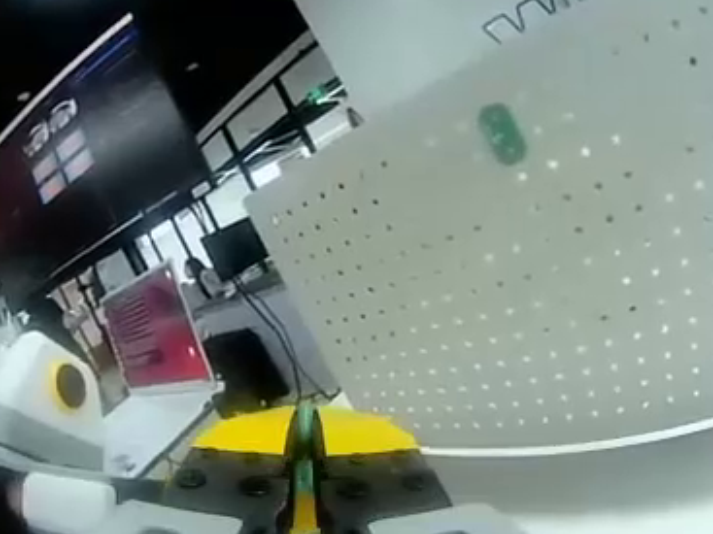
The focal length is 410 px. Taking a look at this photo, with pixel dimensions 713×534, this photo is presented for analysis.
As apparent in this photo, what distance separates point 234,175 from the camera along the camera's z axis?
4861 mm

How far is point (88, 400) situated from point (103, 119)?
58.8 centimetres

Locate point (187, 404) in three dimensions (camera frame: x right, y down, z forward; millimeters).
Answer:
(-294, 258, 669)

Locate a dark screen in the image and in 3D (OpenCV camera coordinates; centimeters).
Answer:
(80, 175), at (-48.0, -15.0, 58.7)

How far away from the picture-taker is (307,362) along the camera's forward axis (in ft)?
8.35

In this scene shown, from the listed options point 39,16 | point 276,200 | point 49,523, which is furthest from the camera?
point 39,16

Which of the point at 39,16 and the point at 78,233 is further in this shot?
the point at 39,16

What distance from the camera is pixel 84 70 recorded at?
21.37 inches

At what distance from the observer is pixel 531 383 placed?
1.146 feet

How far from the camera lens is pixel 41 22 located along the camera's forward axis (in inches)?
63.58

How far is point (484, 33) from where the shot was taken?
7.534 ft

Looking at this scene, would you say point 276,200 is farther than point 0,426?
Yes

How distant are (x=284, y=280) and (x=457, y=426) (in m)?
0.26

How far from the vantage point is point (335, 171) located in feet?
1.20

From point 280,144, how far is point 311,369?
105.94 inches

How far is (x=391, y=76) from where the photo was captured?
8.735ft

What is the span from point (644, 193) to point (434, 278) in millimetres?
193

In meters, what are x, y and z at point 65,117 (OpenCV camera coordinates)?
(-0.520, -0.259, 0.565)
